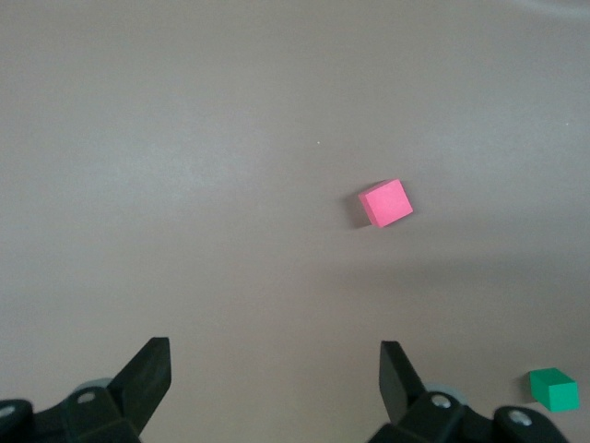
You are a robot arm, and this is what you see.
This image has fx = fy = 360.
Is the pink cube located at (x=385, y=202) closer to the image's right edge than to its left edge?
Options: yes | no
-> yes
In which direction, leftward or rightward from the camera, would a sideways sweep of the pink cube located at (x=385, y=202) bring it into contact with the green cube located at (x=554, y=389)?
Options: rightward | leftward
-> rightward
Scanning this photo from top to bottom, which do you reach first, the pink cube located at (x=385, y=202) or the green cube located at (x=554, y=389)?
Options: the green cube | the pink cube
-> the pink cube
